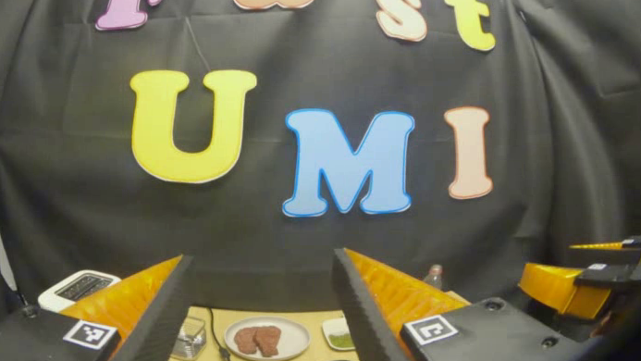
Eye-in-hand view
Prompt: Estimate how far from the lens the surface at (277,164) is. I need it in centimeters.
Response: 77.2

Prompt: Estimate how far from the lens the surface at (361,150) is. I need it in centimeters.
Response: 82.2

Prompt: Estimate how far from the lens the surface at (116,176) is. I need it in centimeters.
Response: 66.9

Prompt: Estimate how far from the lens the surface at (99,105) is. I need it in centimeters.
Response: 63.8

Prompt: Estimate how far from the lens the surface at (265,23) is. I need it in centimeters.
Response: 74.3

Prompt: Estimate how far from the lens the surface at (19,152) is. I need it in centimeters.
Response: 55.9

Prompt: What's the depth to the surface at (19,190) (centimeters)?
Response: 57.6

